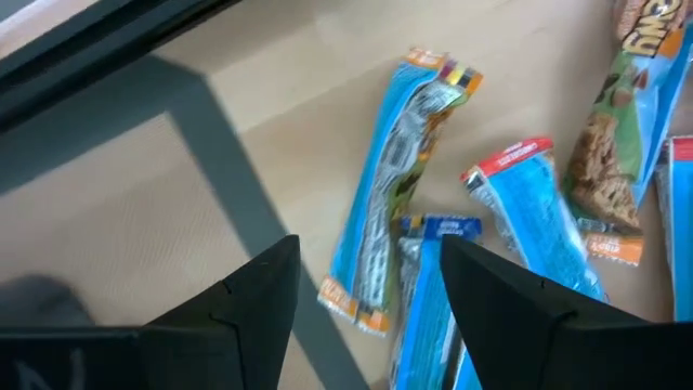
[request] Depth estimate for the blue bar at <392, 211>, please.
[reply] 161 mm
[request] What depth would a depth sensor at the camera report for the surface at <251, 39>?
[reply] 162 mm
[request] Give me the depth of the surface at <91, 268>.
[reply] 204 mm
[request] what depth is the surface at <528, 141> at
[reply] 154 mm
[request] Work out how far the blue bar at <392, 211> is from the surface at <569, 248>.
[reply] 79 mm
